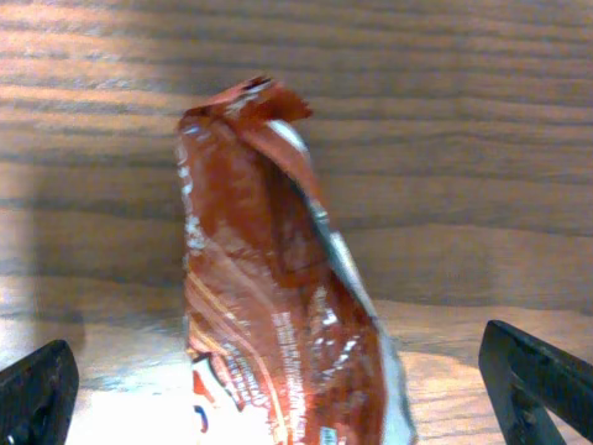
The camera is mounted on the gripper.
Prompt: Please give the horizontal and the vertical move that line up the jaws with the packet seen at (299, 383). Answer in a sentence.
Response: Move 0.8 centimeters right and 0.1 centimeters down.

